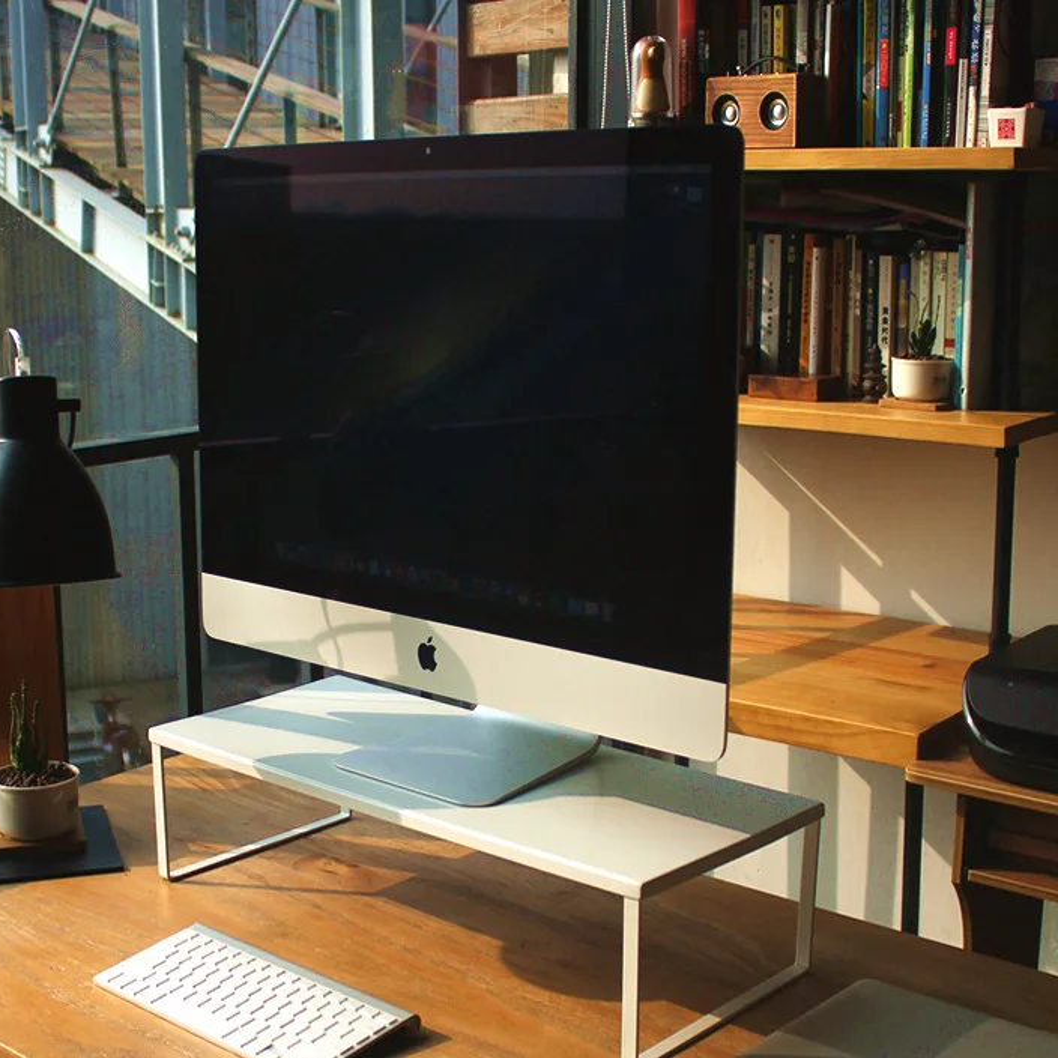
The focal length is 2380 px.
Work out how long the book at (854, 314) is. I need it in feet. Digits only.
Answer: 0.6
Hey, how wide's the imac computer at (478, 433) in feet? Digits only.
Answer: 1.7
Which is nearer to us in this shot, the book at (854, 314) or the white wireless keyboard at (253, 1001)?
Answer: white wireless keyboard
